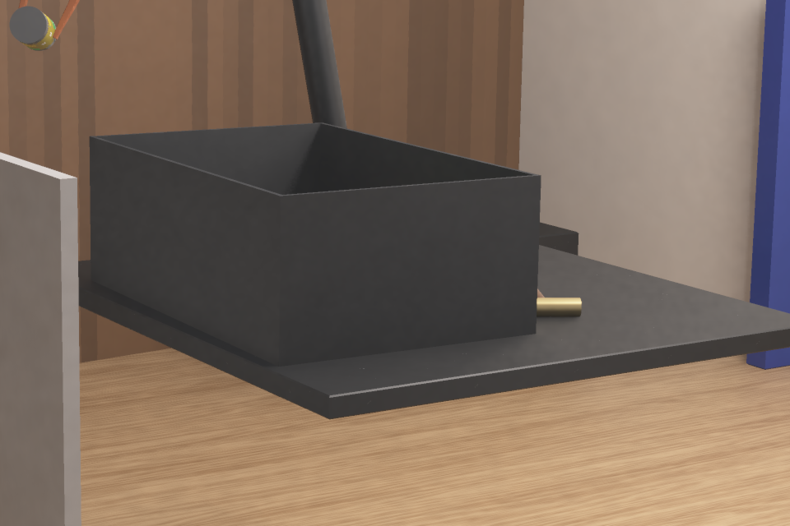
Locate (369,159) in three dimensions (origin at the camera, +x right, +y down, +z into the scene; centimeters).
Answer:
(-3.8, -15.8, 311.5)

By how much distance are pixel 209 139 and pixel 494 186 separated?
607 millimetres

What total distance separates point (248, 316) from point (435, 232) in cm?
26.9

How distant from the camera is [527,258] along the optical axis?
9.043ft

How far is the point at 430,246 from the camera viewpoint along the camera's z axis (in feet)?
8.760

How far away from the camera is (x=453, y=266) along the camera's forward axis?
2.695m

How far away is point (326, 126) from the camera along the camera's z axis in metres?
3.221

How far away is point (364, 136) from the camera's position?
3.121m

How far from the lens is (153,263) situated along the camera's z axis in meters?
2.881

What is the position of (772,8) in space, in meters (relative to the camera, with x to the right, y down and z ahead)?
(1.035, -0.699, 5.573)

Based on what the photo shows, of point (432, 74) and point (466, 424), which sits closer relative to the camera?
point (466, 424)

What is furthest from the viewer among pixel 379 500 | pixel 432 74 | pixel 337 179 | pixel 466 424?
pixel 432 74

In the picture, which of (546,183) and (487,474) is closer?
(487,474)

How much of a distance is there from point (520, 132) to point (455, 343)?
392.4 cm

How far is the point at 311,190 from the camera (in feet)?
10.658

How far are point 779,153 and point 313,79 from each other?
2.623 meters

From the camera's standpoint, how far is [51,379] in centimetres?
226.0

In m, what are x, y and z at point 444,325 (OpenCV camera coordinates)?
(0.066, 0.083, 2.704)

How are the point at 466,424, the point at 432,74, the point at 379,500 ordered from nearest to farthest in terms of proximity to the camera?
the point at 379,500 → the point at 466,424 → the point at 432,74

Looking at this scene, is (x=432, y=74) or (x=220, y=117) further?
(x=432, y=74)

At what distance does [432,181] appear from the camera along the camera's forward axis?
9.735 feet

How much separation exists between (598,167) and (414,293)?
146.85 inches

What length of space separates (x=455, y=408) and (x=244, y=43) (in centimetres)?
130.5
